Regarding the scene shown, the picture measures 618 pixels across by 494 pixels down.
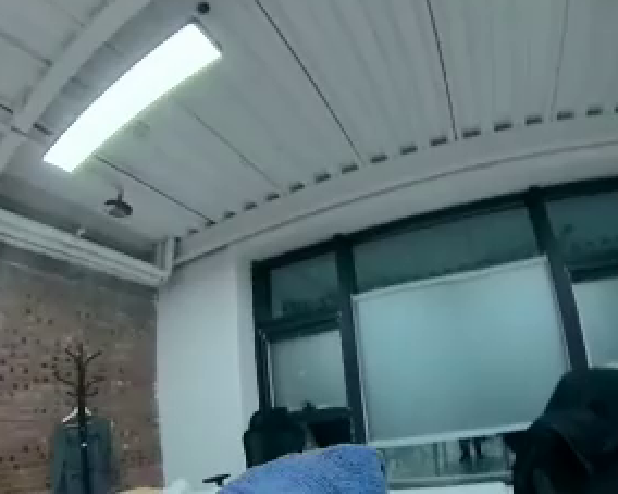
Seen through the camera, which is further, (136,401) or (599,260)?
(136,401)

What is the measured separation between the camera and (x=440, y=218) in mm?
2765

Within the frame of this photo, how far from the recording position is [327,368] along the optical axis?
2696 millimetres

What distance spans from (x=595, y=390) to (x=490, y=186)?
207.1 centimetres

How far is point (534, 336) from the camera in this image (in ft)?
6.677

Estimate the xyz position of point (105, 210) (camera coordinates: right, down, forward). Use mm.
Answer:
(-1411, -316, 2274)

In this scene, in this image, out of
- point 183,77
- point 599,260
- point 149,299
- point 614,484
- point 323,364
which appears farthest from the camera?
point 149,299

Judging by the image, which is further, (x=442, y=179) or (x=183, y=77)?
(x=442, y=179)

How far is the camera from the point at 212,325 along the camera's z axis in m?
3.054

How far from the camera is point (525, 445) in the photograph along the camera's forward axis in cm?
64.8

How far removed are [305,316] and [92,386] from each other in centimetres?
204.1

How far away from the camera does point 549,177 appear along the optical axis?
2282 millimetres

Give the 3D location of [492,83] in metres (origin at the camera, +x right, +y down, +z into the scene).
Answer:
(1.115, -1.125, 1.957)

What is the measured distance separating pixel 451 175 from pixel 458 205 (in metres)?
0.394

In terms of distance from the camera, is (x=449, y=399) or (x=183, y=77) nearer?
(x=183, y=77)

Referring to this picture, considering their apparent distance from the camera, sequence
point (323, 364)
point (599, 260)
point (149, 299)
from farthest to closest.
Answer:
point (149, 299), point (323, 364), point (599, 260)

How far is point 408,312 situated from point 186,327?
2.160m

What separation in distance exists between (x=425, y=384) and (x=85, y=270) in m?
3.229

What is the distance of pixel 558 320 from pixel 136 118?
322.2cm

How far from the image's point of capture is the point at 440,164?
8.058 ft

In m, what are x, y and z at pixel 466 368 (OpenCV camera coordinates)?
(1.193, 0.882, 2.182)

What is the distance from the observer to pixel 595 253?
1985 millimetres

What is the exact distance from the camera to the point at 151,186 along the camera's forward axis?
9.018 feet
